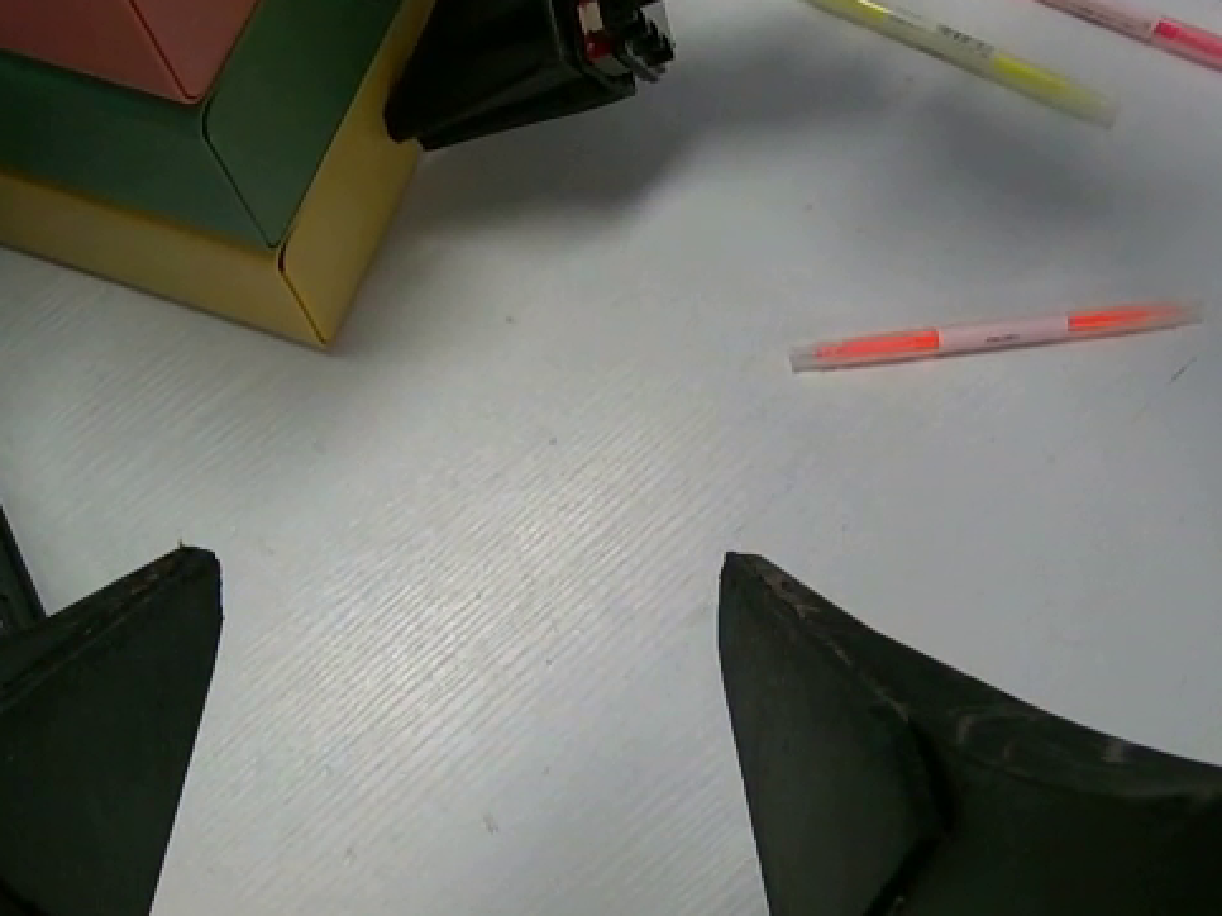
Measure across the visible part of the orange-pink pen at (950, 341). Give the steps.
Physical size ≈ 15.3 cm
Endpoints: (790, 360), (1190, 313)
Apparent size = sqrt((1190 - 790)^2 + (360 - 313)^2) = 403 px
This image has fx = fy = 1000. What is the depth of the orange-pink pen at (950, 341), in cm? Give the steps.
Distance = focal length * physical size / apparent size = 1000 * 15.3 / 403 = 38.0 cm
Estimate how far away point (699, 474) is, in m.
0.37
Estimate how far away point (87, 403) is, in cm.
39.7
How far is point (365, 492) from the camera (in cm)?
37.6
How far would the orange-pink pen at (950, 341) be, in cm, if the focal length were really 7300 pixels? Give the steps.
Distance = focal length * physical size / apparent size = 7300 * 15.3 / 403 = 277.1 cm
